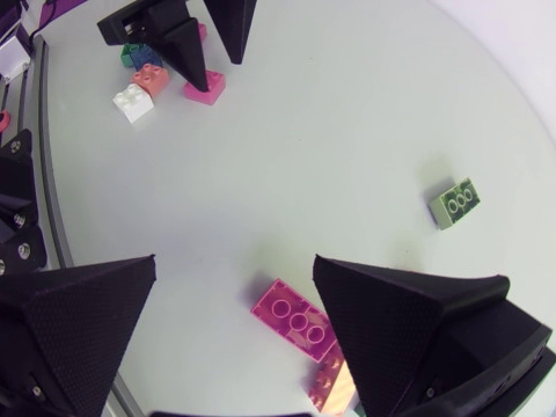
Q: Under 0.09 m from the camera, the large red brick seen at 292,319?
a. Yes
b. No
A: b. No
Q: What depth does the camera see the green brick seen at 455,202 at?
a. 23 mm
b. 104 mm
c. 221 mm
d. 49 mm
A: c. 221 mm
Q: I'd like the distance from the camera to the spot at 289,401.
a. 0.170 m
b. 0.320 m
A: a. 0.170 m
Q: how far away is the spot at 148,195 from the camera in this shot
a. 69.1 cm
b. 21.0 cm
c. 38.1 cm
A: b. 21.0 cm
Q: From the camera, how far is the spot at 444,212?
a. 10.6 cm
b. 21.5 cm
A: b. 21.5 cm
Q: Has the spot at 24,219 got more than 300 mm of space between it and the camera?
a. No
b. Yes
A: a. No
